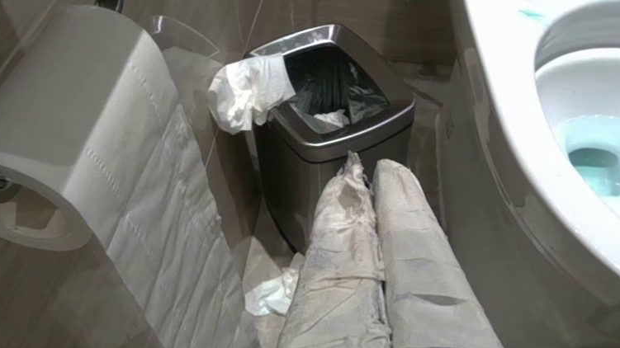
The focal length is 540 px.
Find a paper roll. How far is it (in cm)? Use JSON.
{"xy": [81, 131], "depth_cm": 22.3}
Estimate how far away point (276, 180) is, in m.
0.78
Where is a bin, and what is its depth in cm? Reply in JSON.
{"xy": [341, 75], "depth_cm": 80.0}
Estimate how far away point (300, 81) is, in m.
0.81
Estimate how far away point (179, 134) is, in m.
0.30
